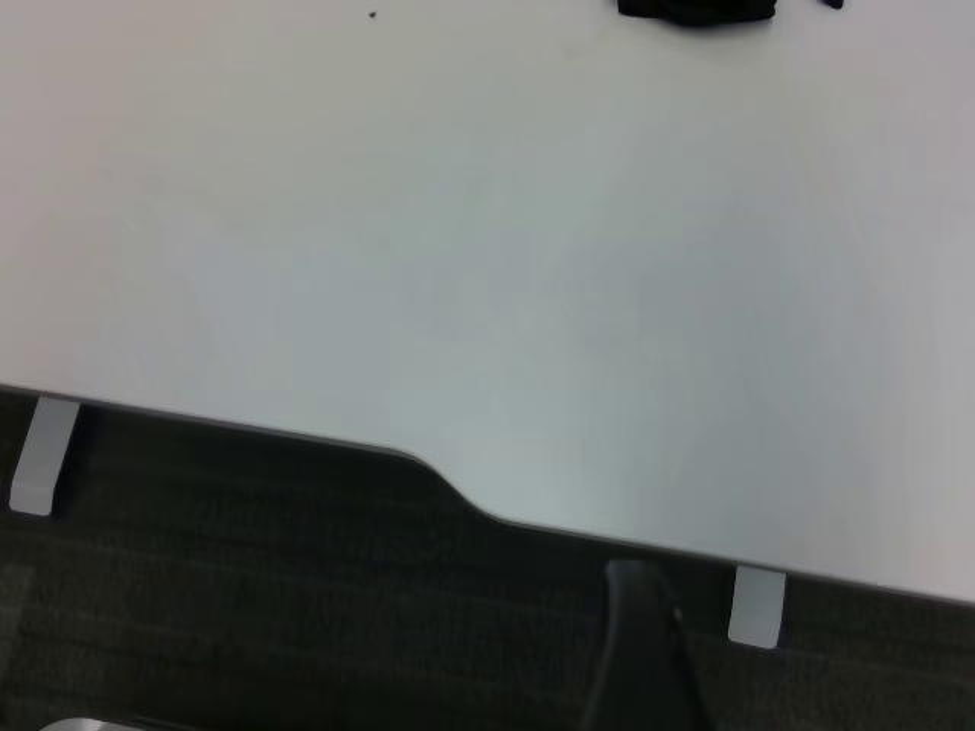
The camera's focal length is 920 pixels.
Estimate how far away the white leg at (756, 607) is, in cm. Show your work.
True size ≈ 6.6 cm
Edges: (733, 604), (780, 611)
Apparent size = √((780 − 733)² + (611 − 604)²) = 48 px
Distance from the camera = focal length × true size ÷ apparent size = 920 × 6.6 ÷ 48 = 126.5 cm
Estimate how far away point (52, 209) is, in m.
0.511
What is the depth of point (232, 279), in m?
0.491
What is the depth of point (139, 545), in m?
1.444
